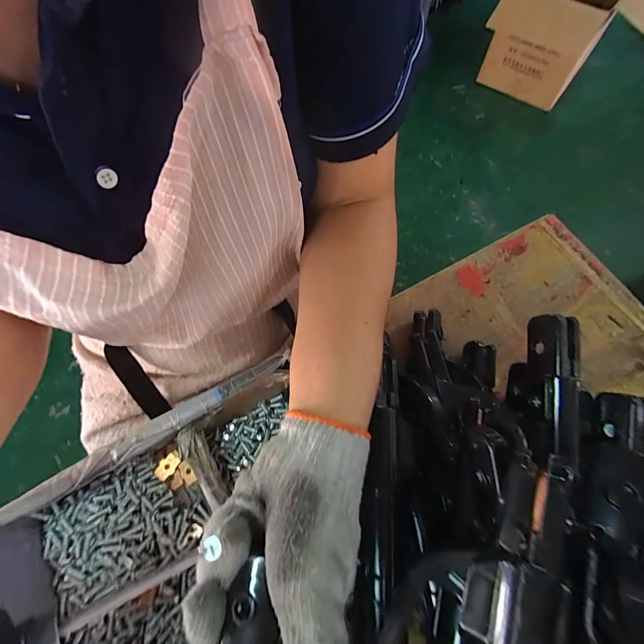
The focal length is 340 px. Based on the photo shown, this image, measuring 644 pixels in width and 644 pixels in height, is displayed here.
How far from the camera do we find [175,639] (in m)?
0.244

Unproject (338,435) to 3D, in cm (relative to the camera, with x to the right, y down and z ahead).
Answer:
(0.9, 6.4, 19.3)

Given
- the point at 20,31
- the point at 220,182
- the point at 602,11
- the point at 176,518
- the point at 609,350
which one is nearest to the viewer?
the point at 20,31

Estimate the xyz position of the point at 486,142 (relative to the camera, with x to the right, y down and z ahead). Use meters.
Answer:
(0.689, -0.750, 1.440)

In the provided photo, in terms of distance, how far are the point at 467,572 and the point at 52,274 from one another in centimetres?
24.7

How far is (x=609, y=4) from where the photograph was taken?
1194 mm

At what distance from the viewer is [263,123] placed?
0.585ft

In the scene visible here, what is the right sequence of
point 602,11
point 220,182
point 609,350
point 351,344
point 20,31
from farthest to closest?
point 602,11, point 609,350, point 351,344, point 220,182, point 20,31

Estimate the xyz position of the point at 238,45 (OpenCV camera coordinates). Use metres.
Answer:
(-0.036, -0.119, 0.148)

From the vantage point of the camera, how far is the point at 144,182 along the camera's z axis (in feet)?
0.621

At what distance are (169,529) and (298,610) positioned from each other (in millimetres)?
172

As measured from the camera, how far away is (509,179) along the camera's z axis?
4.513 feet

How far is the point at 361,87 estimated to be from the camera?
0.229 meters

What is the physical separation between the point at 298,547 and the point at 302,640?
3.3 cm

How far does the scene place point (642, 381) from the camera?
30.8cm

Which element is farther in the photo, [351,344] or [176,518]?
[176,518]

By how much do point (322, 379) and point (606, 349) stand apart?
0.947ft

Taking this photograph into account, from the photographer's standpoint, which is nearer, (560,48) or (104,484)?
(104,484)

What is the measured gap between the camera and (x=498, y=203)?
1324mm

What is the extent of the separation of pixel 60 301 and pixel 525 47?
1.824 m

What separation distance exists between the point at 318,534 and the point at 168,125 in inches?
8.31

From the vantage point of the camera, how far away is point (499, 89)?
145.7 cm

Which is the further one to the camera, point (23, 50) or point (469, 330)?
point (469, 330)
